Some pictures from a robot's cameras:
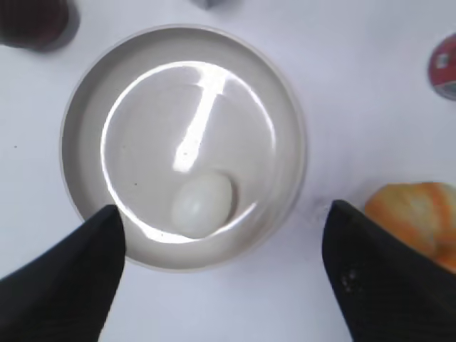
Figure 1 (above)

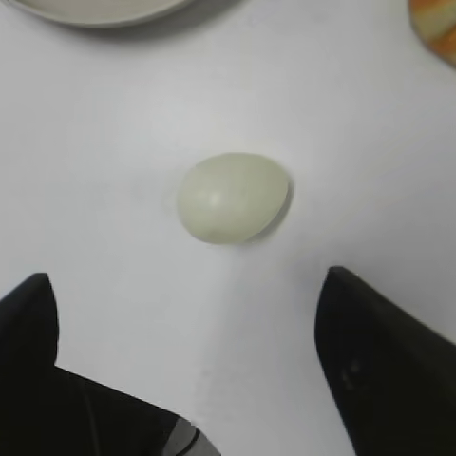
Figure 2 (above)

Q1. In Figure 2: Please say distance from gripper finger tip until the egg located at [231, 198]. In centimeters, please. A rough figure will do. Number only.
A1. 12

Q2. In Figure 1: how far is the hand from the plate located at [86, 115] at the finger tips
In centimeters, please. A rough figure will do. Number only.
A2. 25

